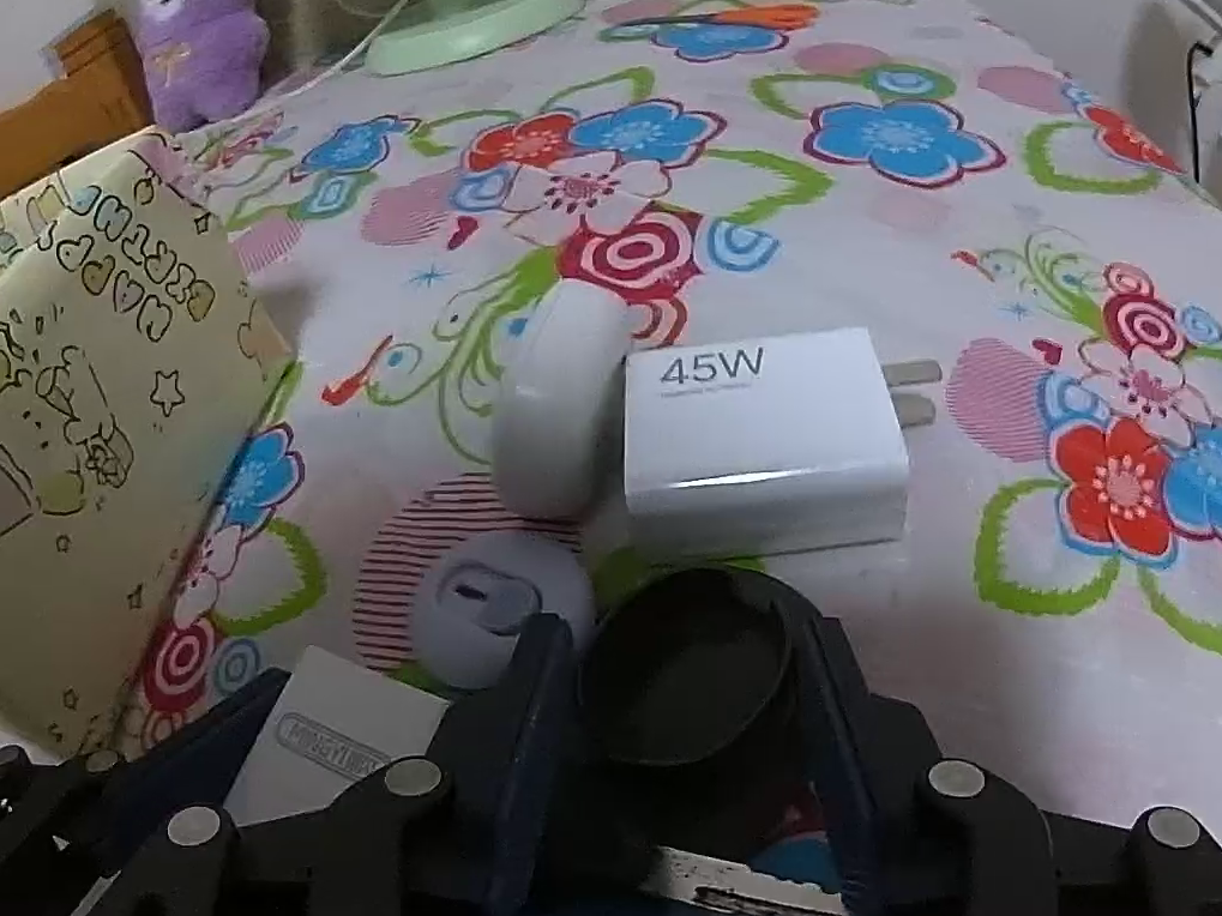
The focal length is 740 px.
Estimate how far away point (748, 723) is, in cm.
11.4
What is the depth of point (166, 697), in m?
0.149
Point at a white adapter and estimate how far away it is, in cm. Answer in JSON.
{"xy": [771, 445], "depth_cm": 14.4}
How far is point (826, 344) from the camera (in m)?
0.159
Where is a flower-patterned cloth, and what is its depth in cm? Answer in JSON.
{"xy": [1178, 570], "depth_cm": 13.6}
